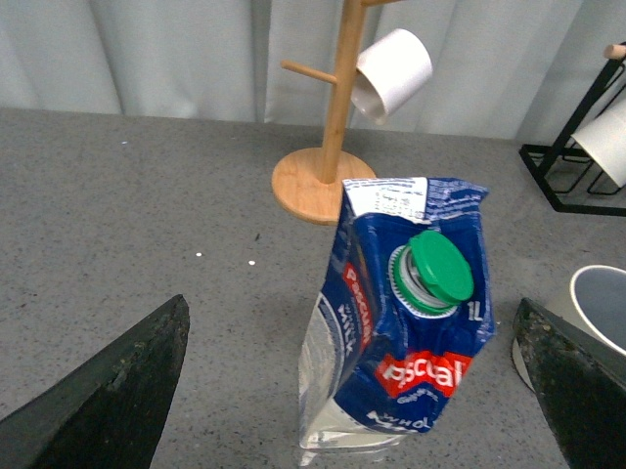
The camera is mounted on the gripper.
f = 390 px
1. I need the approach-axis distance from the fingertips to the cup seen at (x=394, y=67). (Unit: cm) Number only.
32.3
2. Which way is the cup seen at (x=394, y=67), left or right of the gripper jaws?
right
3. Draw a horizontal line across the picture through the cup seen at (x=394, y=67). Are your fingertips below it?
yes
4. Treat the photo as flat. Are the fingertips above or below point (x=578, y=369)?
above
